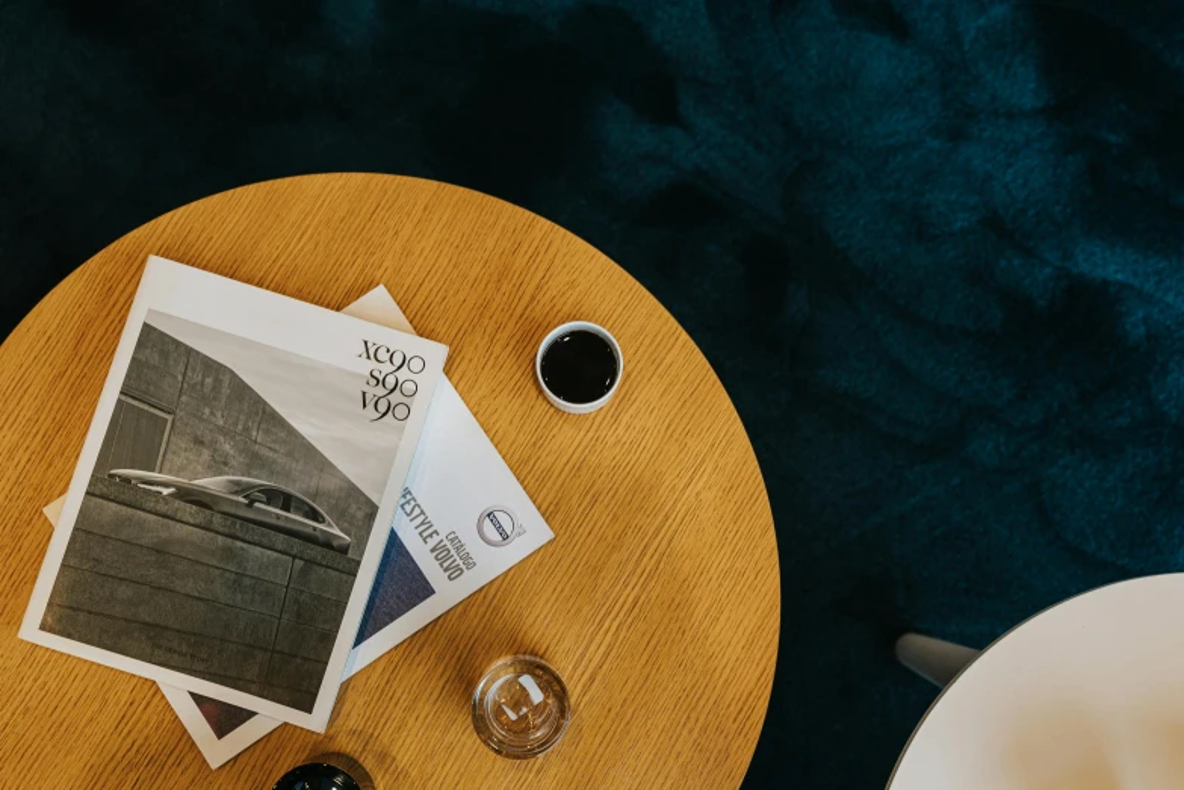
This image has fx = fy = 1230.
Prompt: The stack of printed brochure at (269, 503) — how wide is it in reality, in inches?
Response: That'd be about 12.2 in.

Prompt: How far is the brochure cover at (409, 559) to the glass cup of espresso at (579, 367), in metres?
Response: My estimate is 0.188 m.

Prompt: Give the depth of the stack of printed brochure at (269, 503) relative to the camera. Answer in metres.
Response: Roughly 0.896 m from the viewpoint.

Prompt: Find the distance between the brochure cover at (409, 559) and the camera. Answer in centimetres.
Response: About 89.9 cm from the camera.

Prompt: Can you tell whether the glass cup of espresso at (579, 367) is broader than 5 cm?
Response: Yes.

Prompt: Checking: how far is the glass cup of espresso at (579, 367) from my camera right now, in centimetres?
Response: 89.6 cm, roughly.

